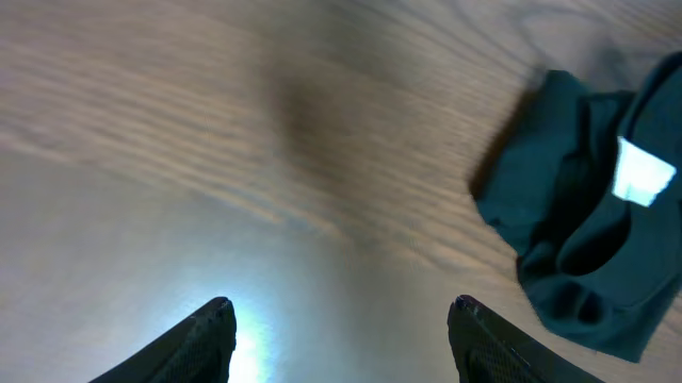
The black garment at (595,243) — how far ahead of the fingertips along the approach axis? No need to be exact. Answer: Approx. 14 centimetres
How far do I need to slide sideways to line up with the black garment at (595,243)? No need to be exact. Answer: Right by 19 centimetres
